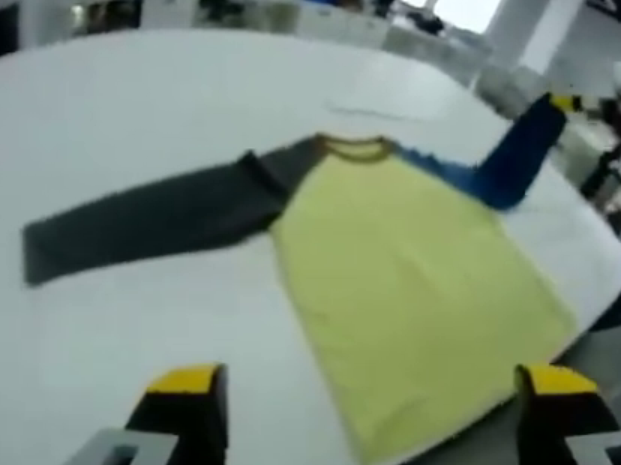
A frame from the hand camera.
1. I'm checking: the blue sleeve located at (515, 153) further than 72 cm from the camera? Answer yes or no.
no
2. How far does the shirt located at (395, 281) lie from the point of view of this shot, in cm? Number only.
33.7
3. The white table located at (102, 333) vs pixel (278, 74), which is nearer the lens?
white table located at (102, 333)
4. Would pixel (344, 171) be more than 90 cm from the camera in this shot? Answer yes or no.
no
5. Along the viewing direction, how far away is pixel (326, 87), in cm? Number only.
68.5
